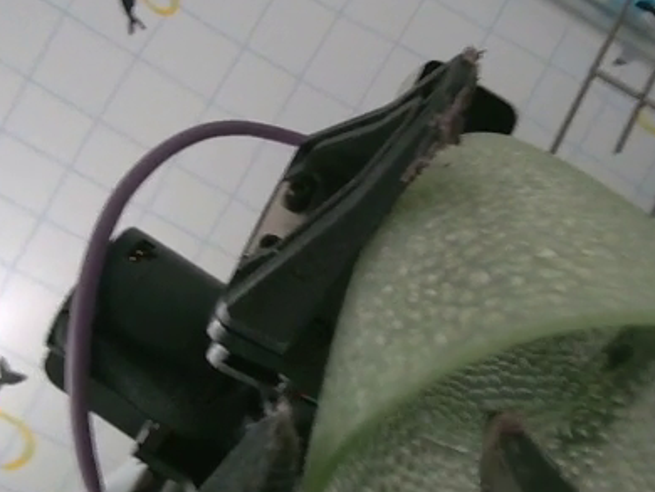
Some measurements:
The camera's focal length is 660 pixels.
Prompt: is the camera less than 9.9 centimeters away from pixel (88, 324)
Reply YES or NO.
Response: NO.

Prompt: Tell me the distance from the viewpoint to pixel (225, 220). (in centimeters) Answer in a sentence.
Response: Seen from the camera, pixel (225, 220) lies at a depth of 77.3 centimeters.

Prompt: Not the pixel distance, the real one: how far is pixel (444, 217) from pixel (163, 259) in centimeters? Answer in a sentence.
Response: The 3D distance between pixel (444, 217) and pixel (163, 259) comes to 15.5 centimeters.

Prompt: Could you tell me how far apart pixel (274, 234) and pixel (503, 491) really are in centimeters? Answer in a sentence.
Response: Between pixel (274, 234) and pixel (503, 491), the distance is 10.9 centimeters.

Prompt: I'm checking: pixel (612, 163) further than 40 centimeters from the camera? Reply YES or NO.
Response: YES.

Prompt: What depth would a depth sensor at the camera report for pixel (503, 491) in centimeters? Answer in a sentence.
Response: Measured from the camera, pixel (503, 491) is 7.5 centimeters away.

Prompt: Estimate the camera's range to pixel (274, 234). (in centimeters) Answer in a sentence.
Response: Pixel (274, 234) has a depth from the camera of 17.4 centimeters.

